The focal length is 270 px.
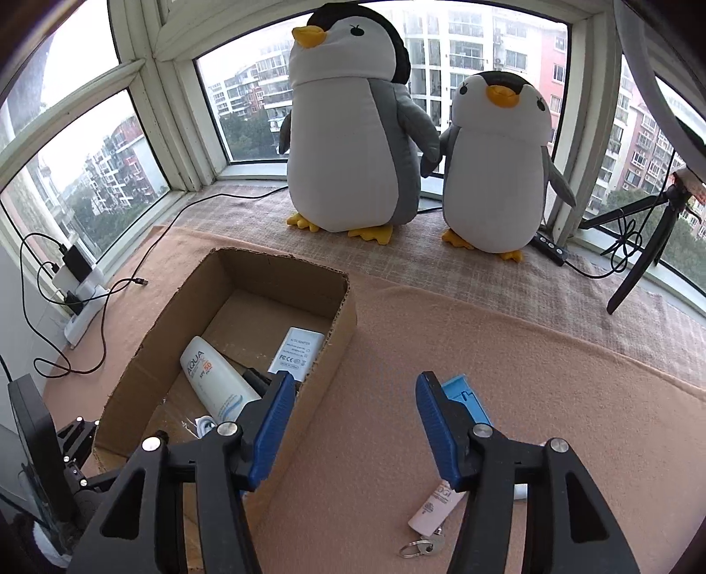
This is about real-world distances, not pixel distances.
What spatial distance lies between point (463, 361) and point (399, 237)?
0.18 metres

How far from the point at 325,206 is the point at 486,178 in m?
0.18

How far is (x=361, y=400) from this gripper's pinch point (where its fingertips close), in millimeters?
95

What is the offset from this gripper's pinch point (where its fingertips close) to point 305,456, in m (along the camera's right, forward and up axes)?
(-0.040, 0.061, -0.082)

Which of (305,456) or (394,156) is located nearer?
(305,456)

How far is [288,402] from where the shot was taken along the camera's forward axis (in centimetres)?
10.5

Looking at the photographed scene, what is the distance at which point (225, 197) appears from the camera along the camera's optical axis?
1.537 ft

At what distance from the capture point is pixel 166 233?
16.82 inches

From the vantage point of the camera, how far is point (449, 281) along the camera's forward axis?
11.02 inches

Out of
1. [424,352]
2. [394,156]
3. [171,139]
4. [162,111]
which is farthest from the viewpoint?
[171,139]

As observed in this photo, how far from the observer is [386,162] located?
0.26 metres

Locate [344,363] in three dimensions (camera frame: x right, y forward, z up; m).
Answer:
(-0.008, 0.236, -0.050)

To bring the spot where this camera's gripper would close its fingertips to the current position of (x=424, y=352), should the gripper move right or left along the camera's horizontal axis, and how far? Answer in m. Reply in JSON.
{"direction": "right", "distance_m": 0.061}

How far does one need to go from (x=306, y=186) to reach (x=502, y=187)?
0.22 meters

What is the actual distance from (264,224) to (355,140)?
20.1 cm

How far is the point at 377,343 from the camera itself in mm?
245

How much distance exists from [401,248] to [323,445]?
23.2 cm

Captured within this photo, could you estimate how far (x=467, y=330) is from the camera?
241mm

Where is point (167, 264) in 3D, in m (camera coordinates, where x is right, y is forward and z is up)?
(-0.302, 0.363, 0.068)

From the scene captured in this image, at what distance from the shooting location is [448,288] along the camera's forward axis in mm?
275

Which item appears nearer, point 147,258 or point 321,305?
point 321,305

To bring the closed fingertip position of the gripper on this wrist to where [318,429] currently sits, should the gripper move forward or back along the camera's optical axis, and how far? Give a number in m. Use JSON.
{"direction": "forward", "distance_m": 0.074}

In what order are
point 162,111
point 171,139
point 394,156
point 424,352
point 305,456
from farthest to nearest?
point 171,139
point 162,111
point 394,156
point 424,352
point 305,456

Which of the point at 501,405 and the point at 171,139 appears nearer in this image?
the point at 501,405

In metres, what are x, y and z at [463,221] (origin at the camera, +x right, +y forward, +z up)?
(0.122, 0.277, 0.095)

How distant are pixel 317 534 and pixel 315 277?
0.21 metres

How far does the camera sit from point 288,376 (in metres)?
0.11
